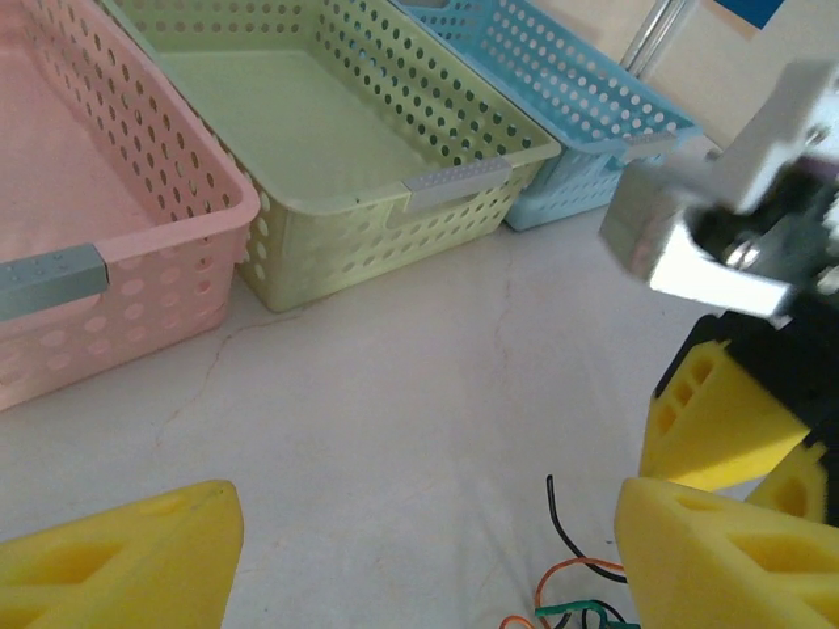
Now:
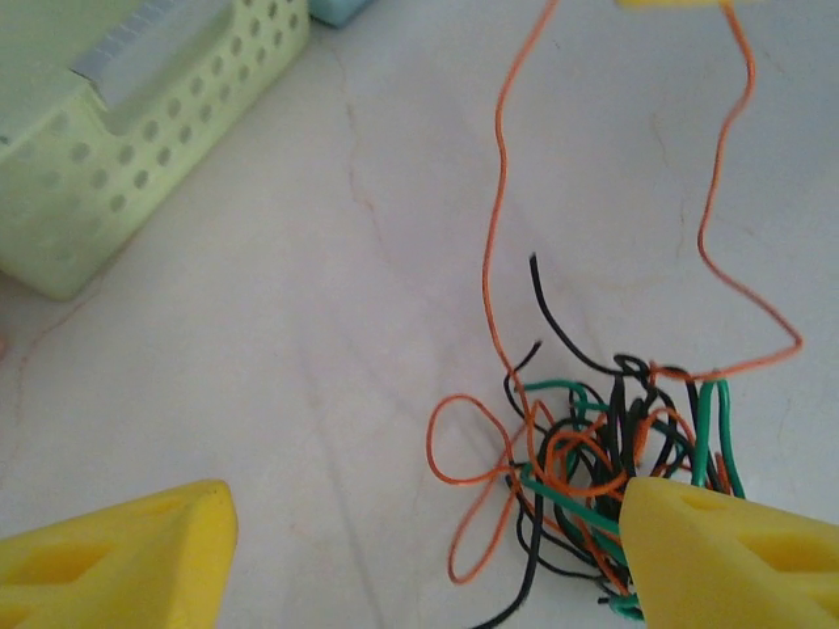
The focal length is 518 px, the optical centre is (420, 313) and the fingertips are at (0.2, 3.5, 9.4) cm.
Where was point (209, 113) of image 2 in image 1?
[424, 242]
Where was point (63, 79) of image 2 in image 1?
[398, 186]
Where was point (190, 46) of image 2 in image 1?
[453, 201]
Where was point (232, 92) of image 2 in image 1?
[442, 237]
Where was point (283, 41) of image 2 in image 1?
[484, 223]
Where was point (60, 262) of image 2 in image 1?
[299, 284]
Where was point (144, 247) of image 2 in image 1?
[340, 304]
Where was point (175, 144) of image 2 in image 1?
[397, 250]
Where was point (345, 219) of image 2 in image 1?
[484, 355]
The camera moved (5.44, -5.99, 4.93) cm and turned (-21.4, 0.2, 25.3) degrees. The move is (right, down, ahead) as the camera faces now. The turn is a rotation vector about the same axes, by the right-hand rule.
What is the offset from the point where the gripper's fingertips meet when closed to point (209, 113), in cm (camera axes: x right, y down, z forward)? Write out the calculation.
Same point in image 1: (424, 242)
Lens distortion: small
Without the rotation = (424, 242) rotated by (21.4, -0.2, -25.3) degrees = (342, 37)
Parallax in x = 342 − 209 = 133 px
Pixels from centre = 342 − 420 = -78 px
Depth = (focal length × move right − pixels from centre × move ahead) ÷ parallax = (518 × 5.44 − (-78) × 4.93) ÷ 133 = (2817.92 − (-384.54)) ÷ 133 = 3202.46 ÷ 133 = 24.1 cm
Right of the camera = (x − centre x) × depth ÷ focal length = (209 − 420) × 24.1 ÷ 518 = -9.8 cm
Down from the camera = (y − centre y) × depth ÷ focal length = (113 − 313) × 24.1 ÷ 518 = -9.3 cm
From the fingertips = (right, down, depth) − fingertips = (-9.8, -9.3, 24.1) − (0.2, 3.5, 9.4) = (-10.0, -12.8, 14.7) cm
If I closed now, would that point be between the fingertips? no
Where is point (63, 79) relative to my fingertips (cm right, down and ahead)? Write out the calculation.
Same point in image 1: (398, 186)
Lens distortion: small
Without the rotation = (398, 186) rotated by (21.4, -0.2, -25.3) degrees = (283, -16)
Parallax in x = 283 − 63 = 220 px
Pixels from centre = 283 − 420 = -137 px
Depth = (focal length × move right − pixels from centre × move ahead) ÷ parallax = (518 × 5.44 − (-137) × 4.93) ÷ 220 = (2817.92 − (-675.41)) ÷ 220 = 3493.33 ÷ 220 = 15.9 cm
Right of the camera ≈ -11.1 cm
Down from the camera ≈ -7.3 cm
From the fingertips = (right, down, depth) − fingertips = (-11.1, -7.3, 15.9) − (0.2, 3.5, 9.4) = (-11.3, -10.8, 6.5) cm
If I closed now, would that point be between the fingertips? no
